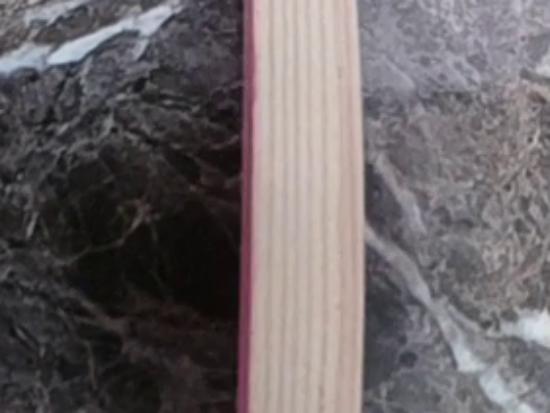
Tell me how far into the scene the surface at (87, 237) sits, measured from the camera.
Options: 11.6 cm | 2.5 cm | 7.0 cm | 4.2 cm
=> 11.6 cm
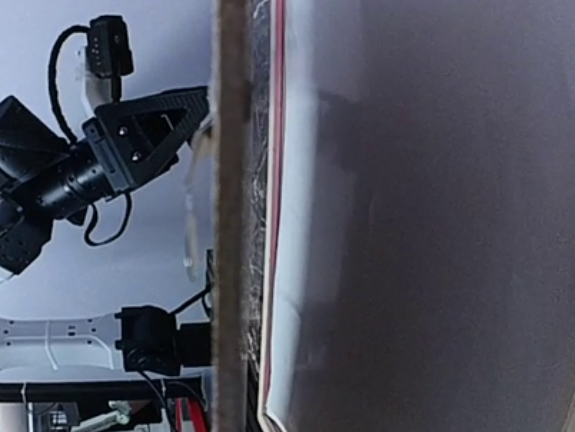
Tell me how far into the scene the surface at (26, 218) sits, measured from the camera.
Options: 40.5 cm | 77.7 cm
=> 40.5 cm
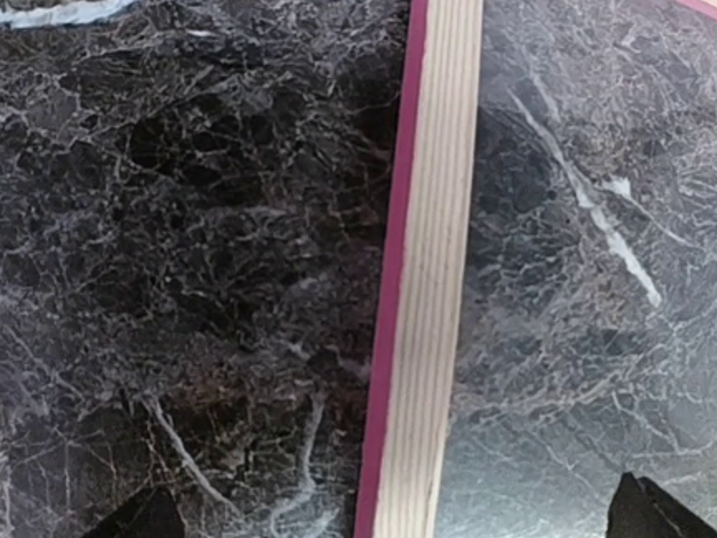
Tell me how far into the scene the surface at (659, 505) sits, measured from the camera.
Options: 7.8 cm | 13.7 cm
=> 7.8 cm
